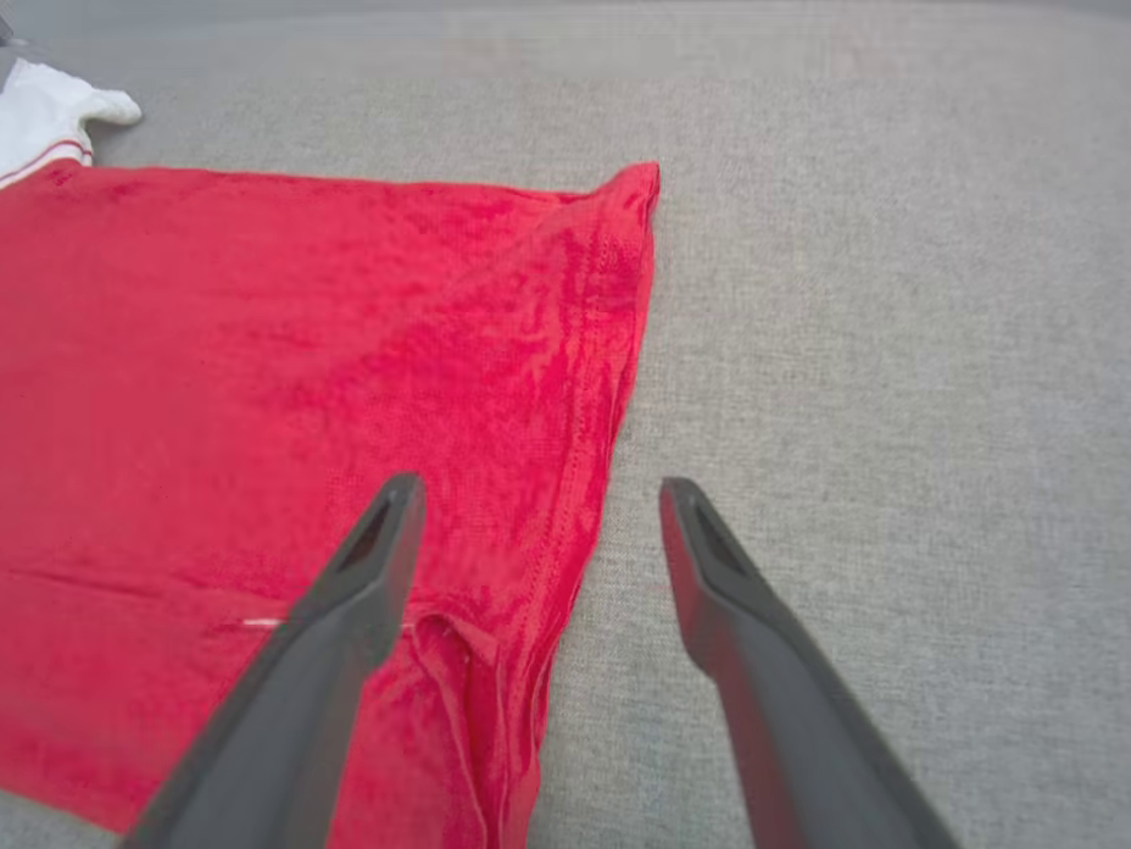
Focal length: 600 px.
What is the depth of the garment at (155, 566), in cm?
23.5
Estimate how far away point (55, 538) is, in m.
0.21
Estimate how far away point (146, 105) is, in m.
0.33
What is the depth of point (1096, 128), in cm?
24.3
